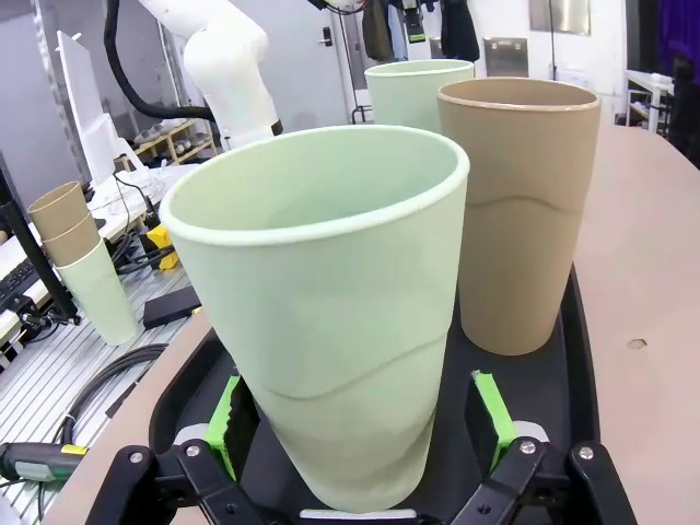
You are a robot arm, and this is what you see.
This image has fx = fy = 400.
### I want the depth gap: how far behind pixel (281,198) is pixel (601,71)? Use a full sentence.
The depth of pixel (601,71) exceeds that of pixel (281,198) by 2871mm.

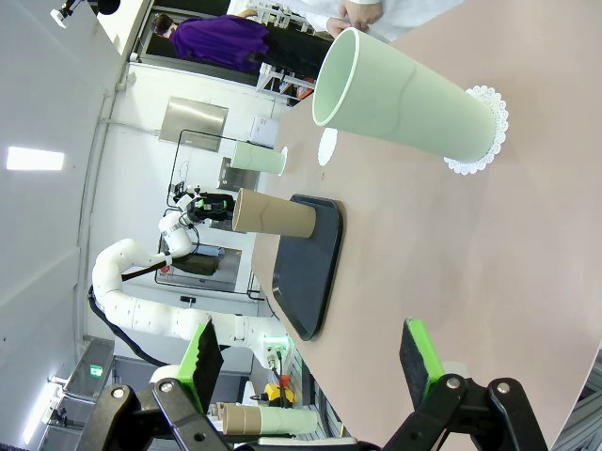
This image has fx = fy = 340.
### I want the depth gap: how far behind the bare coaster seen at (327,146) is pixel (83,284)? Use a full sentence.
The depth of pixel (83,284) exceeds that of the bare coaster seen at (327,146) by 3104mm.

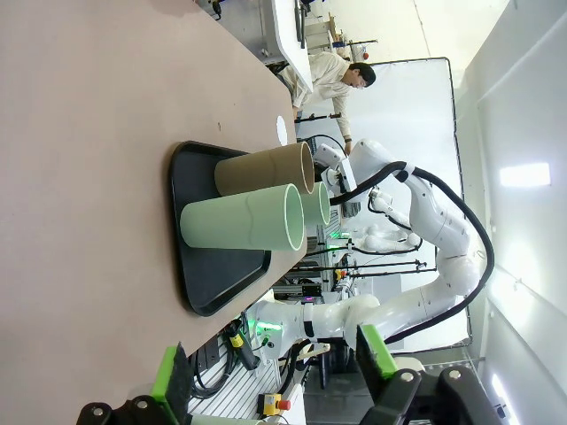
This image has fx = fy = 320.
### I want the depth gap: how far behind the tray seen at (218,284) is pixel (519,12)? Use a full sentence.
The depth of pixel (519,12) exceeds that of the tray seen at (218,284) by 1089mm.

